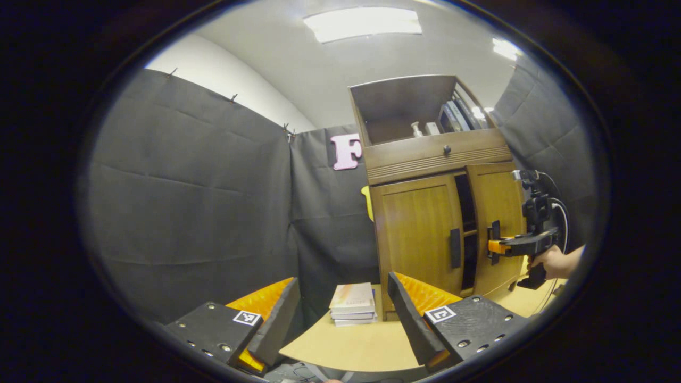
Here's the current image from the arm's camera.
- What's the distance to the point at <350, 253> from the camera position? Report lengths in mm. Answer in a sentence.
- The point at <350, 253> appears at a camera distance of 1166 mm.
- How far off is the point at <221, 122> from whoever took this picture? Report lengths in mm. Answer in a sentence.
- From the lens, the point at <221, 122> is about 850 mm away.
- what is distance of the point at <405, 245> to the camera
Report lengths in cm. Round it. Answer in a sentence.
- The point at <405, 245> appears at a camera distance of 49 cm.
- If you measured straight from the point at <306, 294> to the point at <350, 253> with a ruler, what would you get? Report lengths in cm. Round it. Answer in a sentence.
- The actual distance between the point at <306, 294> and the point at <350, 253> is close to 54 cm.
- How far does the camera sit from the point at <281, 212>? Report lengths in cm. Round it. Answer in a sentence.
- The estimated depth of the point at <281, 212> from the camera is 116 cm.
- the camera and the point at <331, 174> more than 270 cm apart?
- no
